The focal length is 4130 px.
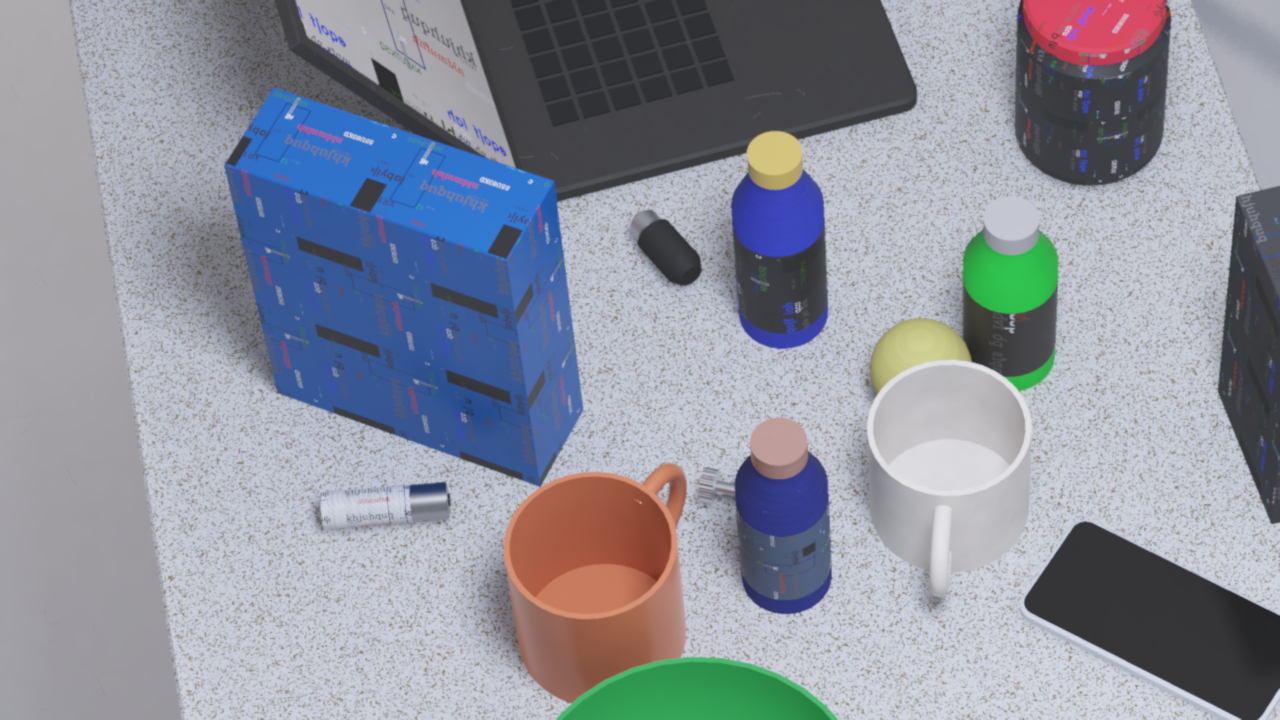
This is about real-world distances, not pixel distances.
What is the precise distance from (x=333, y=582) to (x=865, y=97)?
1.435 ft

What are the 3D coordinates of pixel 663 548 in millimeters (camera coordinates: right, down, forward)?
(13, 101, 2209)

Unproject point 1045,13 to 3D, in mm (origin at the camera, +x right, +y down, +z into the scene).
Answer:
(227, -194, 2308)

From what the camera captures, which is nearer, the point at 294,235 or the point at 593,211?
the point at 294,235

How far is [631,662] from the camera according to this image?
2181 millimetres

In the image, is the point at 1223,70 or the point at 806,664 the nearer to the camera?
the point at 806,664

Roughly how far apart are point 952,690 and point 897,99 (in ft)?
1.295

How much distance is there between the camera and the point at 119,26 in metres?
2.506

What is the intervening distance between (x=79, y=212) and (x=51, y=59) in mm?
163

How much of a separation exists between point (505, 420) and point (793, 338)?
0.184 metres

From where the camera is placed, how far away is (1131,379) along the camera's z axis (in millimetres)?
2313

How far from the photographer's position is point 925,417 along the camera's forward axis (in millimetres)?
2272

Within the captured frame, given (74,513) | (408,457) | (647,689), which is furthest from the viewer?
(74,513)

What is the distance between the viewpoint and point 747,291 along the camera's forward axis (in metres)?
2.308

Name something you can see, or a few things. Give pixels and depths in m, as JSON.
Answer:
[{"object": "bottle", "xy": [1011, 294], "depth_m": 2.239}, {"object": "mug", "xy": [949, 467], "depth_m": 2.282}]

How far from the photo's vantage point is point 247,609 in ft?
7.419

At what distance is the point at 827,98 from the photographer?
2426 millimetres

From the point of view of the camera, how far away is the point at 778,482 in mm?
2151
